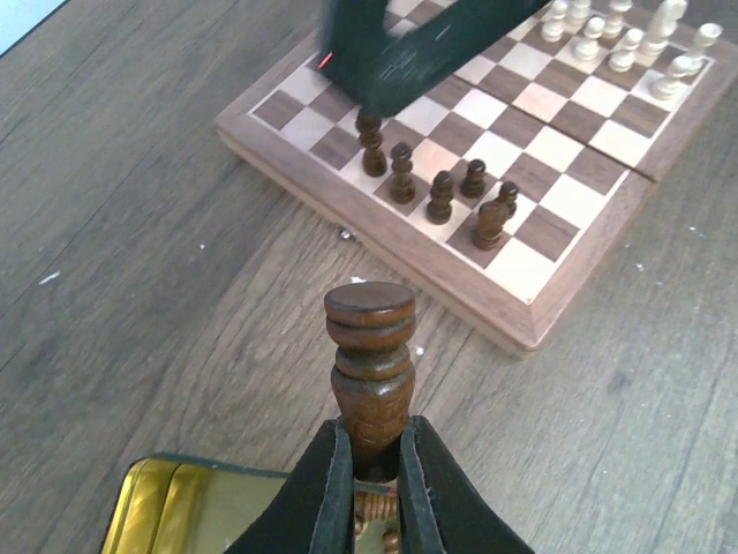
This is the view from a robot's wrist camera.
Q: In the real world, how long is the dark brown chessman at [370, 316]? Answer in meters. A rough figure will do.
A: 0.04m.
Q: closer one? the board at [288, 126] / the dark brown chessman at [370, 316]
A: The dark brown chessman.
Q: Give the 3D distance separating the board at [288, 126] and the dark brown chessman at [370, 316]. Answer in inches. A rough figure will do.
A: 12in.
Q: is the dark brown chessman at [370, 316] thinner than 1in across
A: Yes.
